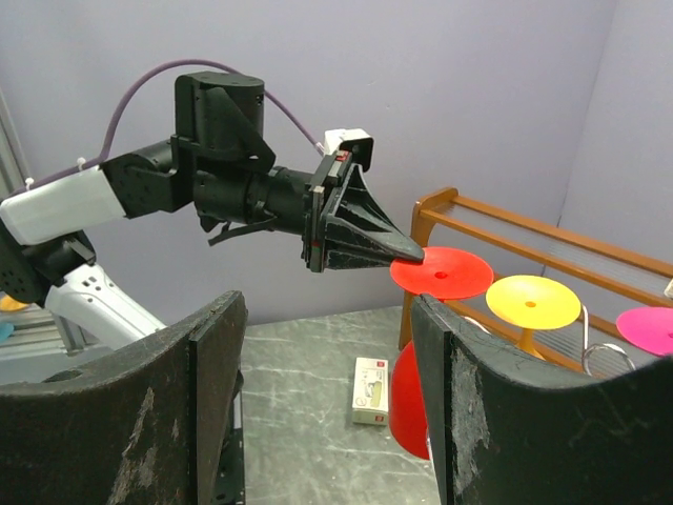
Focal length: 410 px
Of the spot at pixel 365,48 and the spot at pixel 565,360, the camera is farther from the spot at pixel 365,48.
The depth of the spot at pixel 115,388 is 7 centimetres.
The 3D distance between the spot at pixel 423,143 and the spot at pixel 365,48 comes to 20 centimetres.
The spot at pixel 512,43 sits 72 centimetres from the camera.
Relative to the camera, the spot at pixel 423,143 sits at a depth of 77 centimetres.
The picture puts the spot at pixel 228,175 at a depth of 36 centimetres.
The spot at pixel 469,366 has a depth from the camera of 8 centimetres.
